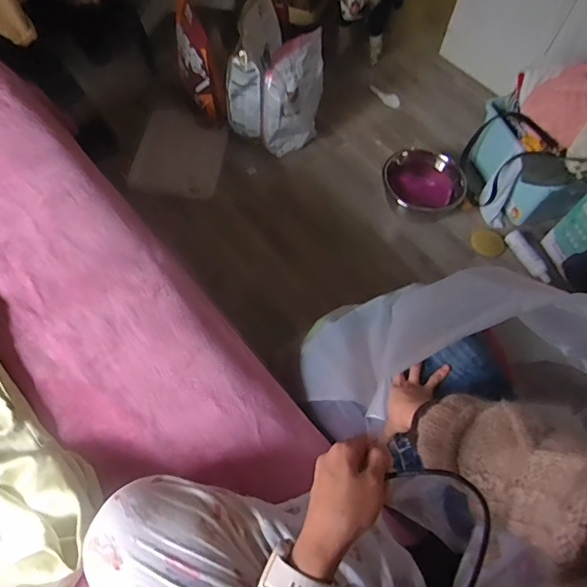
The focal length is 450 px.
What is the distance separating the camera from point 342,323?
0.751 metres

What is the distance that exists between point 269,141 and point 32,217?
85.2 cm

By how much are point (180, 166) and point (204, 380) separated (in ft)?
3.257

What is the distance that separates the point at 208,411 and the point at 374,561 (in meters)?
0.285

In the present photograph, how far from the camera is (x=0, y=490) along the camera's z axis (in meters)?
0.567

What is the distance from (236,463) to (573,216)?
117.8 centimetres

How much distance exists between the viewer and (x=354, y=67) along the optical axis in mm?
1698

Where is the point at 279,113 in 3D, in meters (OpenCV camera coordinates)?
(-0.041, -0.535, 1.336)

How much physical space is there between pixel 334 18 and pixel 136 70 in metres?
0.743

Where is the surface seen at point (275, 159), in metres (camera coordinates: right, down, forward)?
(-0.059, -0.447, 1.500)

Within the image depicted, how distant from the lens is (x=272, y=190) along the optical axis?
55.08 inches

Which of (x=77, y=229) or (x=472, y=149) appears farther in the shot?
(x=472, y=149)

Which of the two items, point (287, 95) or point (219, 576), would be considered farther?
point (287, 95)

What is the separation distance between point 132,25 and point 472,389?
164.7cm

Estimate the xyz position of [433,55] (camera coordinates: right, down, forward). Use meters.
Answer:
(0.552, -0.941, 1.778)

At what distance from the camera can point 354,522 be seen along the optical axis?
348mm

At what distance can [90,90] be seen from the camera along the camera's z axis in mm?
1606

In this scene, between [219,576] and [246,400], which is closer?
[219,576]

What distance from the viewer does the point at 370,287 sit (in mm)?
1248

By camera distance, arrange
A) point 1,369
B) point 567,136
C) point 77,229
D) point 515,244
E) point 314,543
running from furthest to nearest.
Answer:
point 515,244
point 567,136
point 77,229
point 1,369
point 314,543

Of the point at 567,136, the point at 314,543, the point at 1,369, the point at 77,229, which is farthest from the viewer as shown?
the point at 567,136

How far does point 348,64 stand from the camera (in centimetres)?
169.0

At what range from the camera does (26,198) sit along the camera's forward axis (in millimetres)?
784
